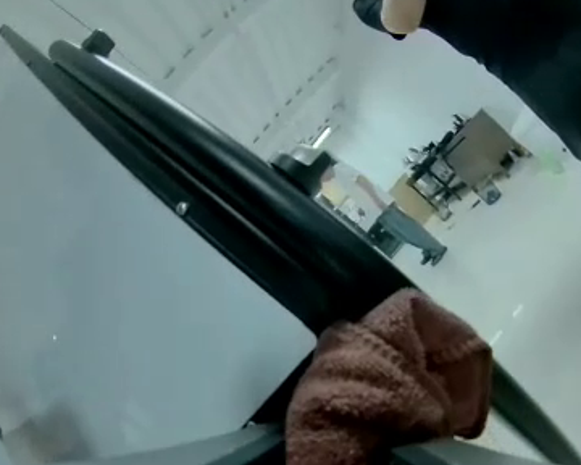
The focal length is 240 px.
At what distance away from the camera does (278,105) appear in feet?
11.205

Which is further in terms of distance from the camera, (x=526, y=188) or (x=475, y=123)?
(x=475, y=123)

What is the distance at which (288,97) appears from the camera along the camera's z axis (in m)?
3.447

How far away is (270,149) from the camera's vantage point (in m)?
3.680

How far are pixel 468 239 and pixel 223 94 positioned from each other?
2.844 meters

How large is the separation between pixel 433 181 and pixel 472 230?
1.679m

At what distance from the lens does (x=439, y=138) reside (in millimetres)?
3127

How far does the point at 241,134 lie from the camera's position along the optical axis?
3.250m

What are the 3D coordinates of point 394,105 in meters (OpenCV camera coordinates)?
(1.453, -1.946, 3.372)

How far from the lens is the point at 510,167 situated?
2.087 metres

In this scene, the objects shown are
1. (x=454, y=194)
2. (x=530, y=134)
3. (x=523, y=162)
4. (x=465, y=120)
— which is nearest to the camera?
(x=530, y=134)

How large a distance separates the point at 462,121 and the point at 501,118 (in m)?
0.529

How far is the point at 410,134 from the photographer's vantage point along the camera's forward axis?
3609 mm

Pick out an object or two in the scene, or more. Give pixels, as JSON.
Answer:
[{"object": "cloth", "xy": [370, 428]}]

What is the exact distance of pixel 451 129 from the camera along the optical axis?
281.6cm

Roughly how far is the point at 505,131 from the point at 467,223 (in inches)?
45.74

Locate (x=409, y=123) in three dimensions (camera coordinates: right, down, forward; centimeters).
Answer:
(171.2, -172.9, 342.7)

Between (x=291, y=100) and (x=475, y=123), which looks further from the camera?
(x=291, y=100)
